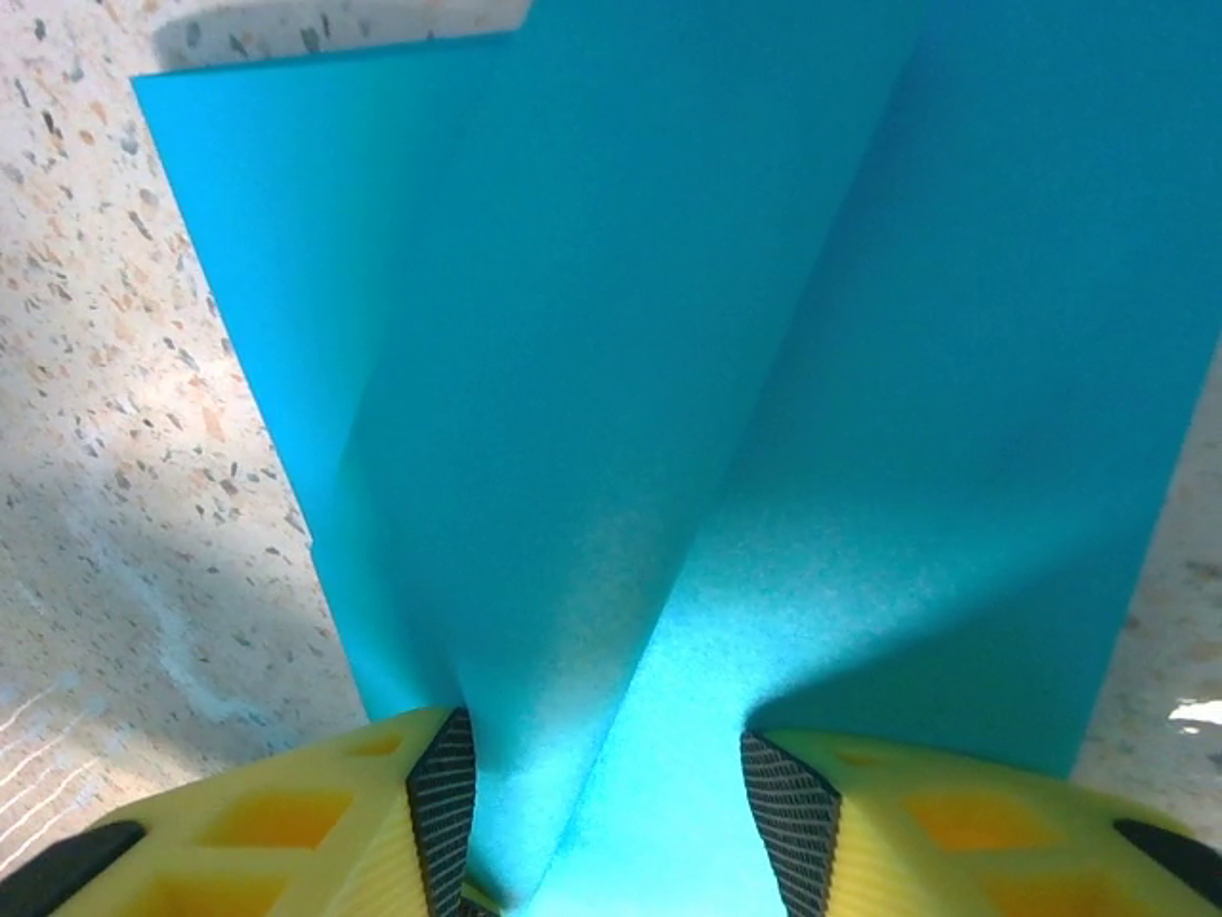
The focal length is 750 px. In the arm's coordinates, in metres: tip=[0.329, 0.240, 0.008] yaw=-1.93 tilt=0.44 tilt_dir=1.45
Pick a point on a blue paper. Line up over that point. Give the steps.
Blue paper: at (548, 268)
Going straight down, the gripper lands at: (633, 727)
Gap right in the image ≈ -0.007 m
Gap up in the image ≈ 0.058 m
Image right, in the arm's axes = (cos(yaw), sin(yaw)) = (cos(-1.93), sin(-1.93)) = (-0.352, -0.936)
Image up, in the arm's axes = (-sin(yaw), cos(yaw)) = (0.936, -0.352)
Move = gap right × image right + gap up × image up = -0.007 × (-0.352, -0.936) + 0.058 × (0.936, -0.352) = (0.057, -0.014) m
Target = tip + move = (0.329, 0.240) + (0.057, -0.014) = (0.386, 0.226) m
Distance to move = √(0.057² + (-0.014)²) = 0.059 m
Lined up before moving (within 0.02 m)? 0.059 ≥ 0.02, so no
